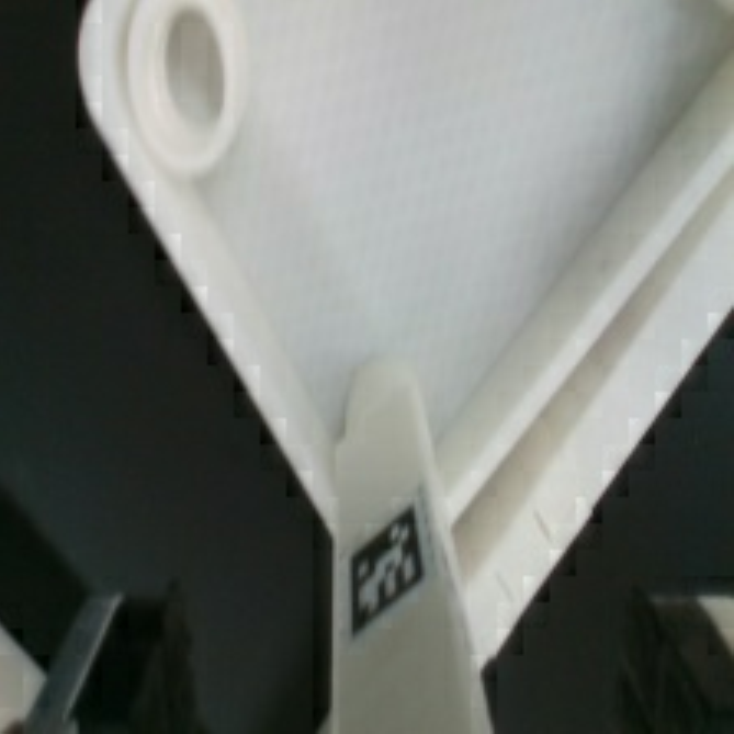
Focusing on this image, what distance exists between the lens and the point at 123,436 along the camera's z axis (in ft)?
0.708

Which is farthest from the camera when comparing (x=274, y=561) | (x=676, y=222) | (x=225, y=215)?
(x=274, y=561)

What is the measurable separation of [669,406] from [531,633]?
0.083 m

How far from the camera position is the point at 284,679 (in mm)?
244

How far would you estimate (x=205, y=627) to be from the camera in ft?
0.775

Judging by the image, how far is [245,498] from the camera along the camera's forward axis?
224 mm

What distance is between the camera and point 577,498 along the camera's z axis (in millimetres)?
195

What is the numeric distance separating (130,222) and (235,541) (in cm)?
8.6

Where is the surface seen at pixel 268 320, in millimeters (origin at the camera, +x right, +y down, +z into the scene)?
(-39, -10, 204)

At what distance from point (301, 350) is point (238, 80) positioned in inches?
2.54

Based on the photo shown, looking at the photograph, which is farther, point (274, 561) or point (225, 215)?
point (274, 561)

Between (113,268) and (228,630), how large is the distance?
0.102 m

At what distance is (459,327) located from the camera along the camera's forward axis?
8.30 inches

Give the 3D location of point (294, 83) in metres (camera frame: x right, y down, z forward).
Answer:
(-0.026, -0.058, 0.189)

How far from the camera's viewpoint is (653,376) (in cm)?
18.5

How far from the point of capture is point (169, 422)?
215 mm

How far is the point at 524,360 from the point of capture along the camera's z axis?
0.198m

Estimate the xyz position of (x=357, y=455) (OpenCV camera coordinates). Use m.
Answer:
(-0.003, 0.017, 0.174)

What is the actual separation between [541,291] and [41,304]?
197mm

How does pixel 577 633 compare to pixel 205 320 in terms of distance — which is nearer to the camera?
pixel 205 320

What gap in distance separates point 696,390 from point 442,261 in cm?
11.4

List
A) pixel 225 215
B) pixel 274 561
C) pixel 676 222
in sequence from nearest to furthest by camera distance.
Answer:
pixel 676 222
pixel 225 215
pixel 274 561

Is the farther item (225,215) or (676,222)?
(225,215)
